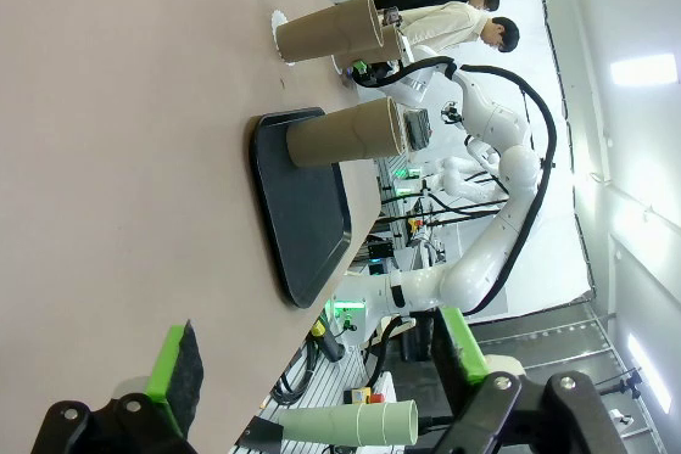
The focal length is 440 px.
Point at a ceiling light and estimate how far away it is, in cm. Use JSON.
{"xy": [657, 69], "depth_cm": 245.2}
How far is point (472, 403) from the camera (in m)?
0.090
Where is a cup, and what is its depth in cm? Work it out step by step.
Location: (367, 130)
Edges: (339, 111), (349, 159)
Apparent size = √((349 − 339)² + (159 − 111)²) = 49 px
Real size ≈ 6.8 cm
Depth = focal length × real size / apparent size = 440 × 6.8 / 49 = 61.1 cm
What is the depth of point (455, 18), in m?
2.396
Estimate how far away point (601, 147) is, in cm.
353.8
